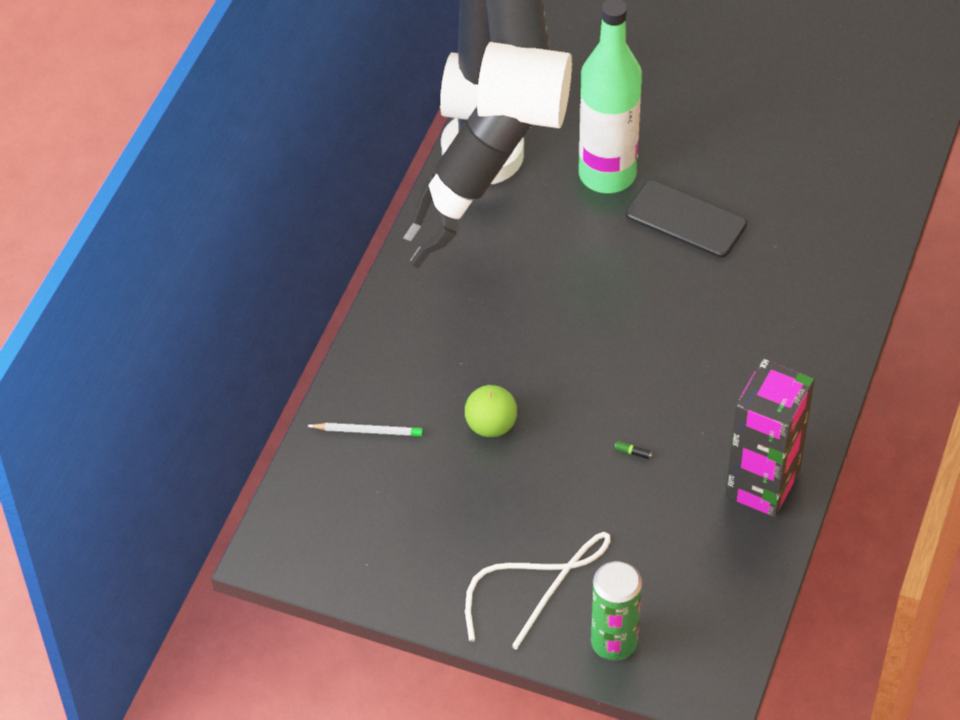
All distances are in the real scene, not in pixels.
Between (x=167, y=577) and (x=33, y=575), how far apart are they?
48.7cm

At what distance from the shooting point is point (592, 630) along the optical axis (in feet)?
9.052

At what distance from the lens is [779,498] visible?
9.413ft

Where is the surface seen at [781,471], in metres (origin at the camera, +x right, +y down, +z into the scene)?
(0.348, 0.129, 2.816)

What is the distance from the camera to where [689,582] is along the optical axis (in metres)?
2.838

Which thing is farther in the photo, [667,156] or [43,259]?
[43,259]

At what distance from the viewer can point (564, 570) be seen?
2844 millimetres

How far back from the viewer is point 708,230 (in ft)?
10.339

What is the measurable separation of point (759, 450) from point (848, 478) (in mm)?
909

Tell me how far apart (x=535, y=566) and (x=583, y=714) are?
0.655 meters

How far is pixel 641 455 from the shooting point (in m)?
2.940

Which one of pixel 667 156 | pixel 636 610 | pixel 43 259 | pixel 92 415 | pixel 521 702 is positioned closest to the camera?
pixel 636 610

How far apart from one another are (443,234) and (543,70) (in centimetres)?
22.2

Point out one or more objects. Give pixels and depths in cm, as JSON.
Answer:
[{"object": "pencil", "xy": [369, 429], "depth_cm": 296.7}]

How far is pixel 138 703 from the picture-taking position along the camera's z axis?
3.465 m

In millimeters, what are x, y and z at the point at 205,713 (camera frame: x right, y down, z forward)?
(-389, 501, 3454)

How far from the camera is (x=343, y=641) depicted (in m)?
3.522
